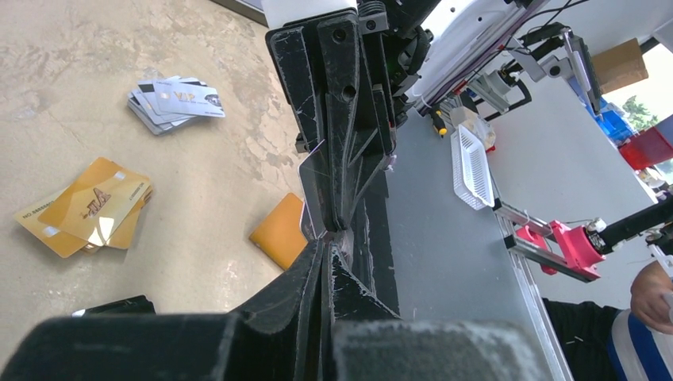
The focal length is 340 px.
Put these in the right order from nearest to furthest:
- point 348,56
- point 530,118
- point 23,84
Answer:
1. point 348,56
2. point 23,84
3. point 530,118

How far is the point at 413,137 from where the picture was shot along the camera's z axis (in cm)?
83.5

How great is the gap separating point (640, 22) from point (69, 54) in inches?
128.91

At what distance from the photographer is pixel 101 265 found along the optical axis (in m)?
0.32

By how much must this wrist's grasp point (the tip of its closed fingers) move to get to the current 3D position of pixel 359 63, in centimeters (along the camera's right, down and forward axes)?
(1.9, -10.4, 6.2)

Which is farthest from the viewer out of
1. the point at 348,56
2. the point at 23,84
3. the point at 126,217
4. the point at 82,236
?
the point at 23,84

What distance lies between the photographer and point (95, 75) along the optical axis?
0.41 m

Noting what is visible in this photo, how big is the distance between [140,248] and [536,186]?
9.572 ft

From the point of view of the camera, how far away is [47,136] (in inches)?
13.58

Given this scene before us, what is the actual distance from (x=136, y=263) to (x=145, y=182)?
0.281 ft

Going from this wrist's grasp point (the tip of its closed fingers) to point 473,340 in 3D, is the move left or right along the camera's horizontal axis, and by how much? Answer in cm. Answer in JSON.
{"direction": "right", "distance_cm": 2.0}

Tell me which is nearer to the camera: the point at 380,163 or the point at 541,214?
the point at 380,163

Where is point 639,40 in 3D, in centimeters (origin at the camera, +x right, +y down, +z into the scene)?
(217.2, -111.5, 246.7)

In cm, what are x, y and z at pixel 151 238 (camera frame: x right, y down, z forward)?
(-19.9, 4.7, 35.4)

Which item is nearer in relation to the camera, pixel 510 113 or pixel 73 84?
pixel 73 84

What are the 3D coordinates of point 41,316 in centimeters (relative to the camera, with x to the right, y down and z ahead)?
(-24.2, 9.9, 27.2)

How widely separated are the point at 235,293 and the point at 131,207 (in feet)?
0.46

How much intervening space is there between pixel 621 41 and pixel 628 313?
2440 mm

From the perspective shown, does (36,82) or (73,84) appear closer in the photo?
(36,82)

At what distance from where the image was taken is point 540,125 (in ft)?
9.21

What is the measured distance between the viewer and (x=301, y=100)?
21.1 centimetres

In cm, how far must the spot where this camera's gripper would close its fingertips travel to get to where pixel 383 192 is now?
49.6

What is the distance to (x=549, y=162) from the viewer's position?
8.704 feet

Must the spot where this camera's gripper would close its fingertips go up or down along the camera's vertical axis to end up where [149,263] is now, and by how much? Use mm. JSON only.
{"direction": "down", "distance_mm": 46}

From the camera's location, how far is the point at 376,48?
22.5 centimetres

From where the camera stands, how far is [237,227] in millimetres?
423

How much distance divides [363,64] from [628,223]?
1030mm
